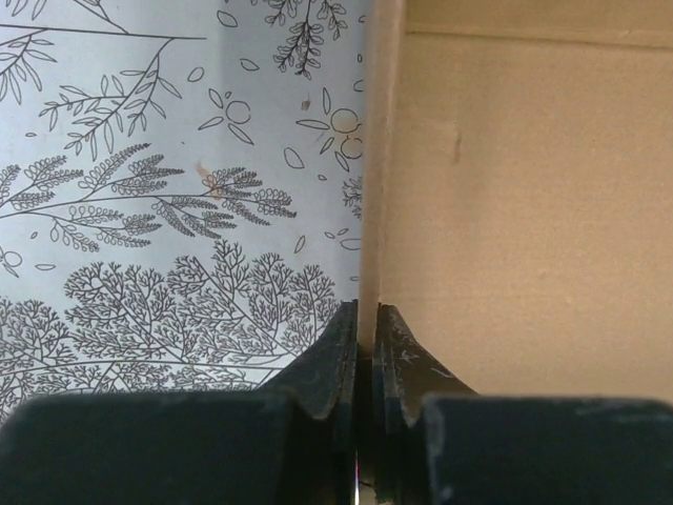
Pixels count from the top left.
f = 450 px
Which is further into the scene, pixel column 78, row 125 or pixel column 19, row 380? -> pixel column 19, row 380
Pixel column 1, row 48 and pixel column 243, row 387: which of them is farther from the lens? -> pixel column 243, row 387
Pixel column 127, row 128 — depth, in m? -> about 0.161 meters
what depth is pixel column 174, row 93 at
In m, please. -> about 0.159 meters
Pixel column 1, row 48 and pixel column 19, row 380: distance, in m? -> about 0.119 meters
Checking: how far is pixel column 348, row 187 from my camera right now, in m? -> about 0.168 meters
